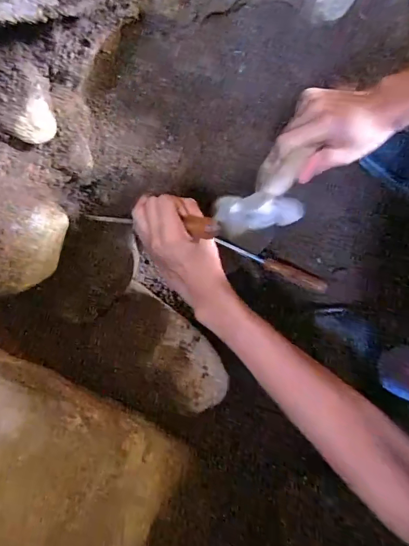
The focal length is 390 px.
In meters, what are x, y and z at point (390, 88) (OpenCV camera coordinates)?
(0.187, -0.194, 0.407)

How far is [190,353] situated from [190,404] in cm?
5.0

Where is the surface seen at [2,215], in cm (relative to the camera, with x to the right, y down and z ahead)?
(-20.2, -5.8, 35.6)

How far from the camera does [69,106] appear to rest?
0.417m

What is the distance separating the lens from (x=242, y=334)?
1.461 ft

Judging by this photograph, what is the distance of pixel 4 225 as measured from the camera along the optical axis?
356mm

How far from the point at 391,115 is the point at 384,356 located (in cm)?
29.9

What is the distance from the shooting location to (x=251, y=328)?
44.1 cm

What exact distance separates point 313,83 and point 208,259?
388 mm

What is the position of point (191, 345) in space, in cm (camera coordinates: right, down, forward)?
(-2.2, 7.4, 48.3)

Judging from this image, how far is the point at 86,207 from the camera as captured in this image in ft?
1.708

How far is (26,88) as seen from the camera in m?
0.351

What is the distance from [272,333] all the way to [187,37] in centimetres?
40.1

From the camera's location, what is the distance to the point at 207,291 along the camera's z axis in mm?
448

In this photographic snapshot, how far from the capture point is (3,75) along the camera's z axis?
0.349m

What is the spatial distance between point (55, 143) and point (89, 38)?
0.132m

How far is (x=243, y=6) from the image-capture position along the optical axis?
1.685 feet

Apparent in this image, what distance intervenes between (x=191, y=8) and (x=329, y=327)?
0.465 metres
